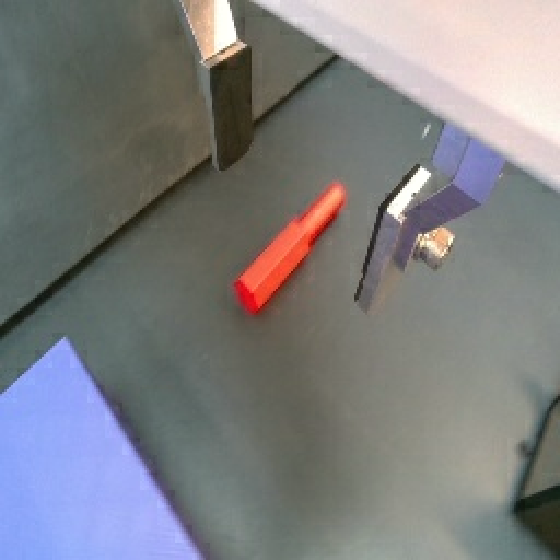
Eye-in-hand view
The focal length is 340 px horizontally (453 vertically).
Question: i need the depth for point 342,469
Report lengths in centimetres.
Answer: 18.8 centimetres.

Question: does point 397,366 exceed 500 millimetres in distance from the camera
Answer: No.

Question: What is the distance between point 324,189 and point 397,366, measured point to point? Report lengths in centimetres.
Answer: 12.4 centimetres.

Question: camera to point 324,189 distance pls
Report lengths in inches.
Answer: 11.2 inches.

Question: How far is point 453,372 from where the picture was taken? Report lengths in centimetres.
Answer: 21.5 centimetres.

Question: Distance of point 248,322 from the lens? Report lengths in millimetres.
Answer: 227 millimetres.

